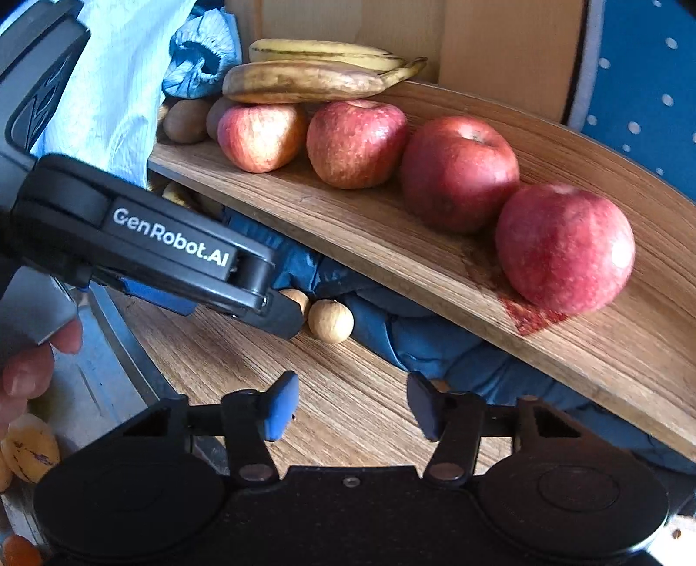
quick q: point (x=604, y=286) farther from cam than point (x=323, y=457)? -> no
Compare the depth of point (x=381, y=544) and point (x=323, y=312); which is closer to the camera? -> Point (x=381, y=544), by the look of it.
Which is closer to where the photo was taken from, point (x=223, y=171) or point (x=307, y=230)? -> Point (x=307, y=230) is closer to the camera.
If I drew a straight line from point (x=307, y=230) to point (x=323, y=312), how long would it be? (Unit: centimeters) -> Best guess: 5.0 cm.
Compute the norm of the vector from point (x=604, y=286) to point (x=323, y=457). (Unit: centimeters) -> Looks like 15.7 cm.
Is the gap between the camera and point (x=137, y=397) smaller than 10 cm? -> no
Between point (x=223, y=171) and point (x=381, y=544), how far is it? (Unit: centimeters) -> Around 26.0 cm, point to point.
